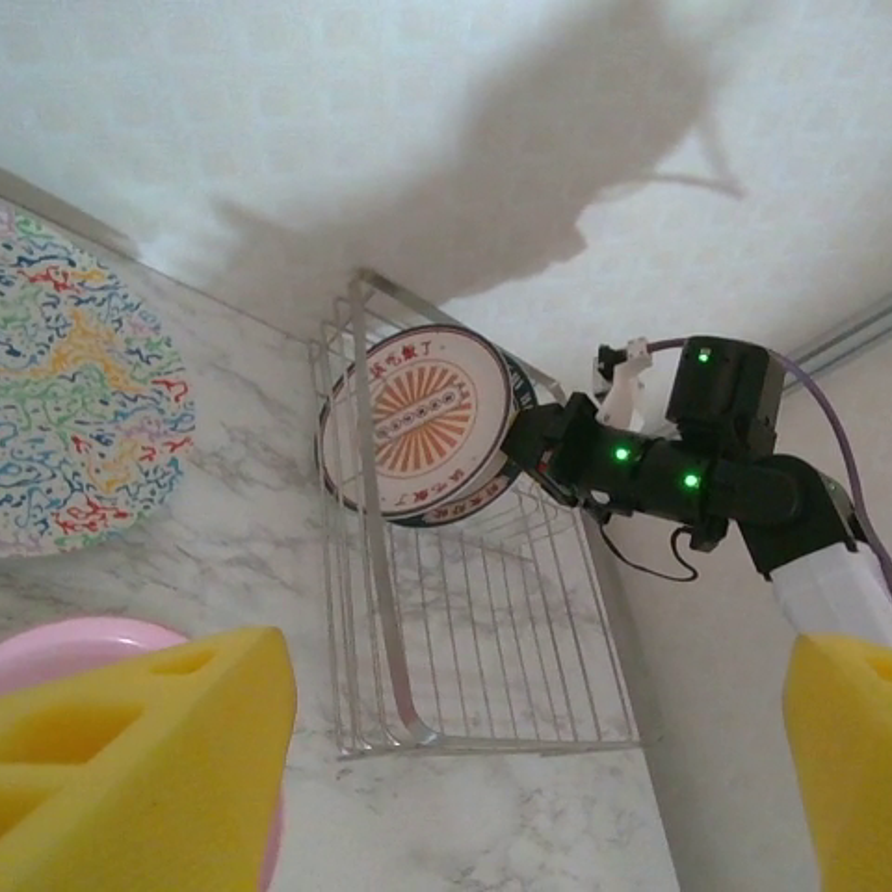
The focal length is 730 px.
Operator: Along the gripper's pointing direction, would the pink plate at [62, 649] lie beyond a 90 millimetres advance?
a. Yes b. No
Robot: a
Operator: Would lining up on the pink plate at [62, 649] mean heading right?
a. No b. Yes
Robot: a
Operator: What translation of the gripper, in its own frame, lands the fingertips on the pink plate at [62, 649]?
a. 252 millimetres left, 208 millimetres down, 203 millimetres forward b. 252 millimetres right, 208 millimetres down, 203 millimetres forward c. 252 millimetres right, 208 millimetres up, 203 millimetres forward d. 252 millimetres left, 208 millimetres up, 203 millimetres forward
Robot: a
